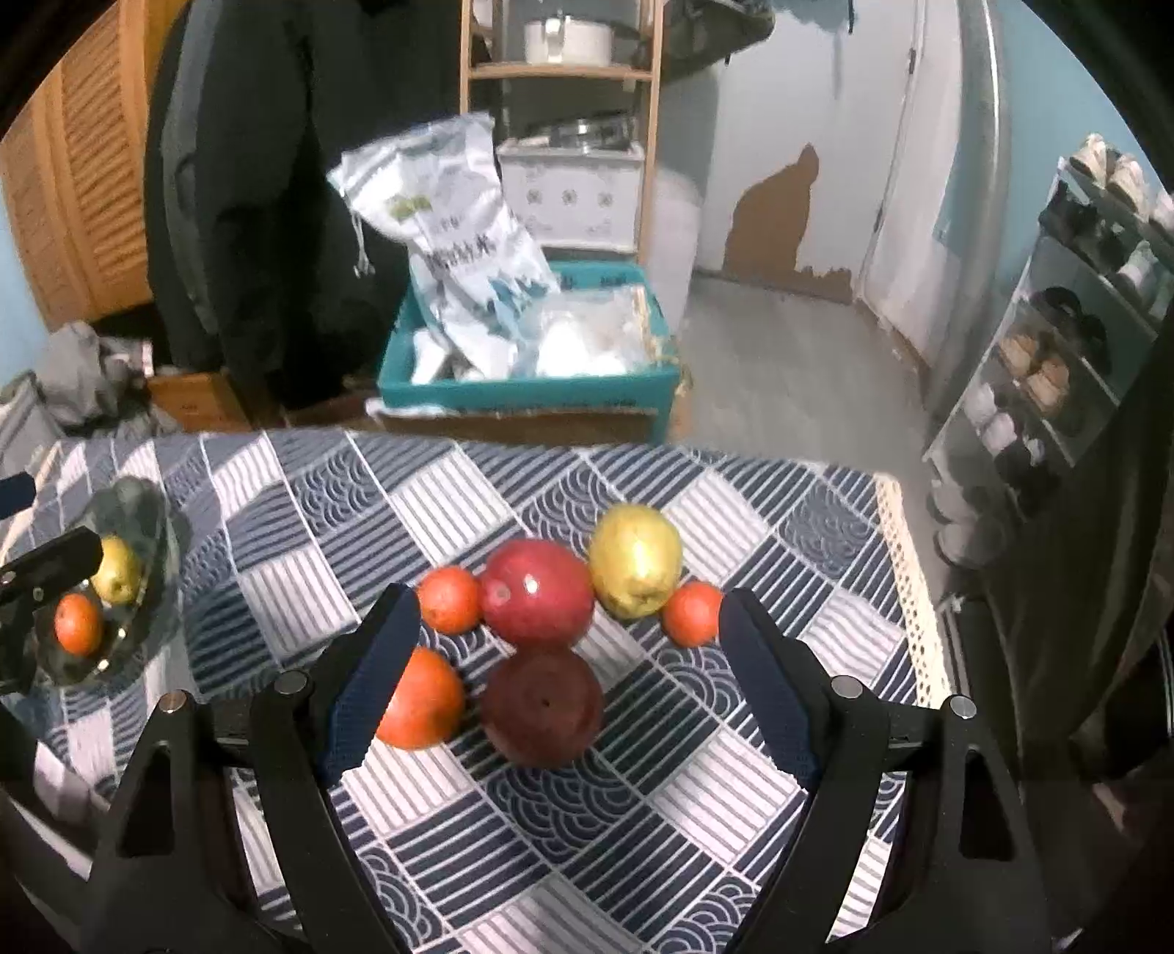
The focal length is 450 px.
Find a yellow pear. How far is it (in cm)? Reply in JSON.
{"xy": [635, 562], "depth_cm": 26.6}
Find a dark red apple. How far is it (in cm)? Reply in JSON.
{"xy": [544, 709], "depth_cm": 21.6}
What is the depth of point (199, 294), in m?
0.476
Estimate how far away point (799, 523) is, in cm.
34.4
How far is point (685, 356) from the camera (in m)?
1.139
